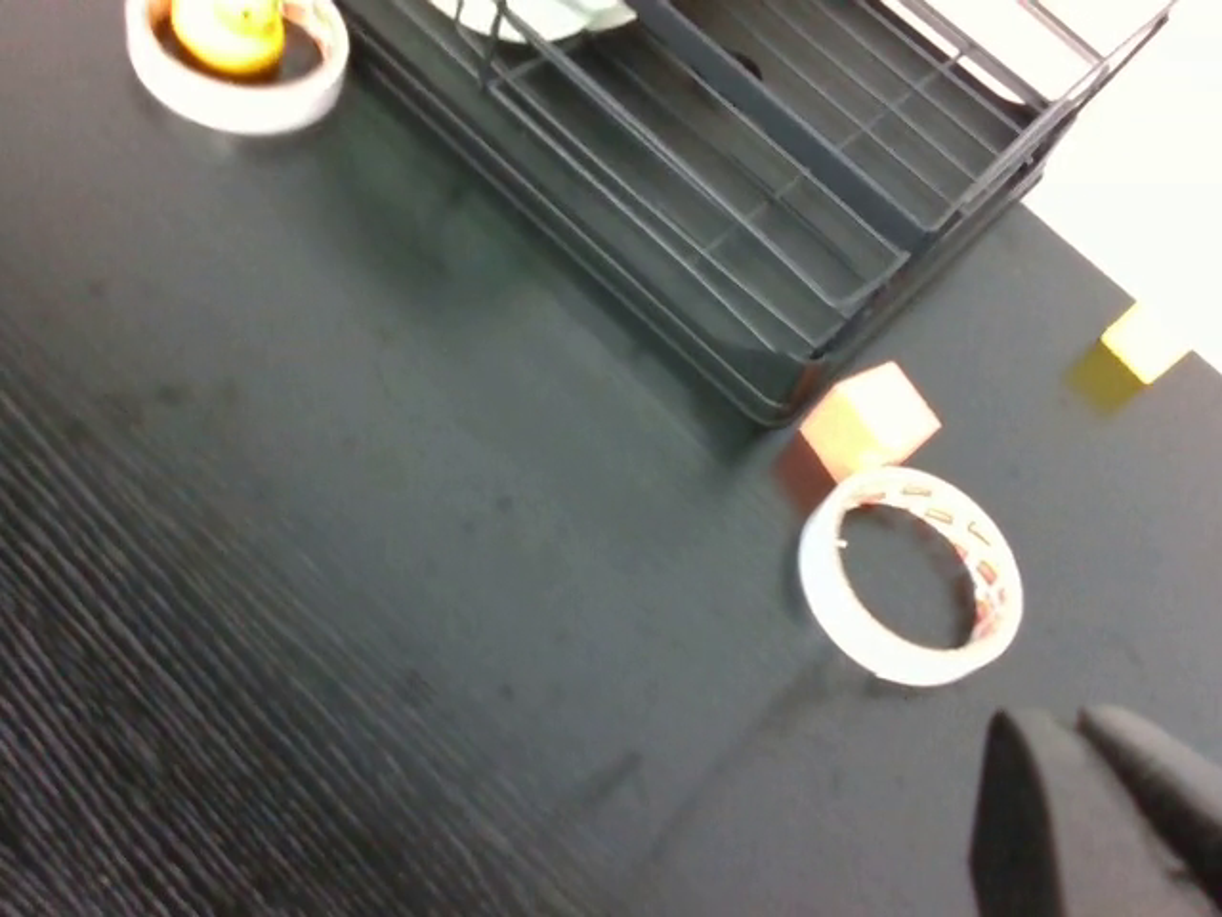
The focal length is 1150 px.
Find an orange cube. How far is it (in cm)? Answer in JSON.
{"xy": [863, 423], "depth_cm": 50.0}
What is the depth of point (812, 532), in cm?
49.0
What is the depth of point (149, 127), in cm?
49.4
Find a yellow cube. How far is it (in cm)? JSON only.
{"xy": [1140, 344], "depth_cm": 62.7}
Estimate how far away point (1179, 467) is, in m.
0.61
